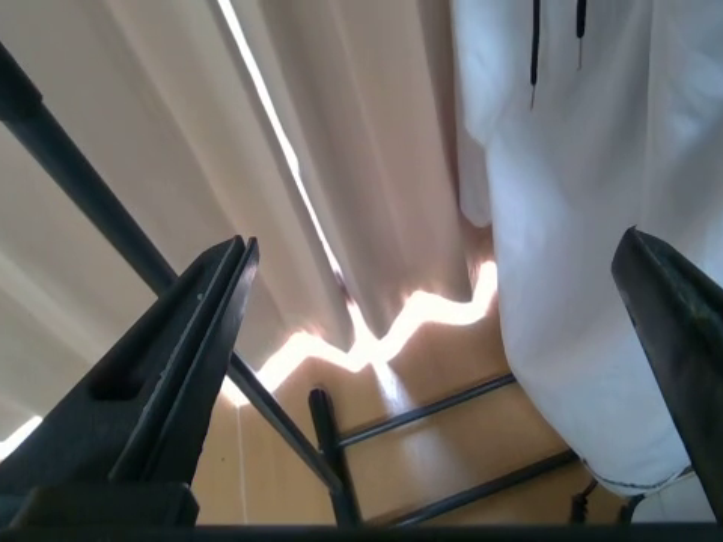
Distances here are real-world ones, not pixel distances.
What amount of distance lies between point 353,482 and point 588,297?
582 millimetres

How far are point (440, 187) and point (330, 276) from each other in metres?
0.24

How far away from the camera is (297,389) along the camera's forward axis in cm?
92.7

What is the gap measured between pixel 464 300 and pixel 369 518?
1.364ft

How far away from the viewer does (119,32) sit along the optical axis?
20.67 inches

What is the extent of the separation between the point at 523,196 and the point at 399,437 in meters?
0.56

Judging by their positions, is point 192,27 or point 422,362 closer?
point 192,27

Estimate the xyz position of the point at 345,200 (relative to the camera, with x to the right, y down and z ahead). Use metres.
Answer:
(-0.024, -0.104, 0.727)

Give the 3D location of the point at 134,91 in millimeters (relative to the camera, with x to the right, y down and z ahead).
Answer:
(-256, -203, 566)

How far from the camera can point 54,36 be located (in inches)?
19.69

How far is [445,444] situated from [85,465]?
0.78 meters

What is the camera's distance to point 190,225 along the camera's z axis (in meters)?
0.70

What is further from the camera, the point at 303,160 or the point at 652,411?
the point at 303,160

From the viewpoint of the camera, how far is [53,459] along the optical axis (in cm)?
9.0

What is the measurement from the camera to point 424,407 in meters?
0.84

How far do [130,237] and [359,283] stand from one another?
0.51 metres

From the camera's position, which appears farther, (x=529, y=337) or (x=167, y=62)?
(x=167, y=62)

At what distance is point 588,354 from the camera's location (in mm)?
363

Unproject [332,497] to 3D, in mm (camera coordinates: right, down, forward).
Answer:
(-48, 364, 782)

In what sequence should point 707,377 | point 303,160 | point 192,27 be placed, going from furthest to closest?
point 303,160 → point 192,27 → point 707,377

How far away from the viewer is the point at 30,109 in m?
0.29

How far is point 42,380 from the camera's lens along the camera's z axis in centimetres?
87.9

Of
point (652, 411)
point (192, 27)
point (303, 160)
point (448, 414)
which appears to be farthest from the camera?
point (448, 414)
